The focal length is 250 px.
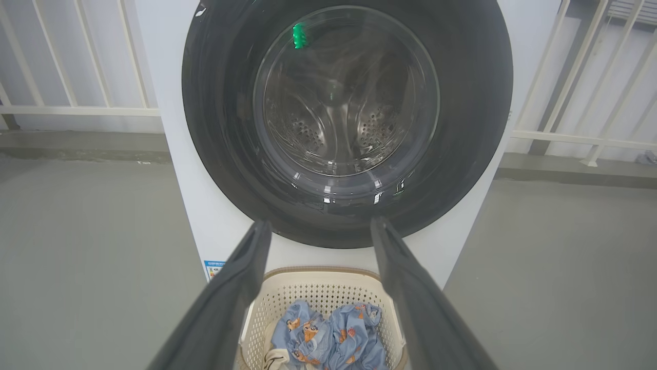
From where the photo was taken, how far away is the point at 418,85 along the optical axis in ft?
1.32

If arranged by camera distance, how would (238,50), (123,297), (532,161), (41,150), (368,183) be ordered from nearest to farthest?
1. (238,50)
2. (368,183)
3. (123,297)
4. (41,150)
5. (532,161)

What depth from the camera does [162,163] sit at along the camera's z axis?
49.65 inches

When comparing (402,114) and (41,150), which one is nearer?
(402,114)

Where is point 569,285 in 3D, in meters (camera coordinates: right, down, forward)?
(0.712, 0.306, 0.715)

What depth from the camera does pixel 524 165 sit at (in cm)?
133.3

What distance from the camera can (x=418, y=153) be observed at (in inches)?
17.54

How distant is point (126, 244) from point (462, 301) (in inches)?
37.82

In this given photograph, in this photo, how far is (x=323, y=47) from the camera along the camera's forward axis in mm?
392

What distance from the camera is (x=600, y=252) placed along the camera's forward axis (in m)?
0.85

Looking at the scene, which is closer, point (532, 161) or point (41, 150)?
point (41, 150)

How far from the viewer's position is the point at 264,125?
1.431ft

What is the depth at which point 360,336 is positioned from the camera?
477 mm

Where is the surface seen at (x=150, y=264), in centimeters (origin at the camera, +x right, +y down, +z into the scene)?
(-47.9, 23.2, 70.4)

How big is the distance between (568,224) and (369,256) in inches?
37.68

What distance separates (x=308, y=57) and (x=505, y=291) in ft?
2.54

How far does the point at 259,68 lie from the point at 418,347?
1.292 ft

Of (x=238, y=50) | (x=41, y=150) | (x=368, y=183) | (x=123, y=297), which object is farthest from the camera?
(x=41, y=150)

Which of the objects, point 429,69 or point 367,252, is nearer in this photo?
point 429,69

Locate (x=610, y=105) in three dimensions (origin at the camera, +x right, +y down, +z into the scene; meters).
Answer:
(1.349, -0.353, 1.138)

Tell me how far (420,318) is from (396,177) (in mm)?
416

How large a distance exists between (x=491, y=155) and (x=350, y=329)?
39.2cm

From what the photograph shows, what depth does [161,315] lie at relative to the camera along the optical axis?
22.70 inches
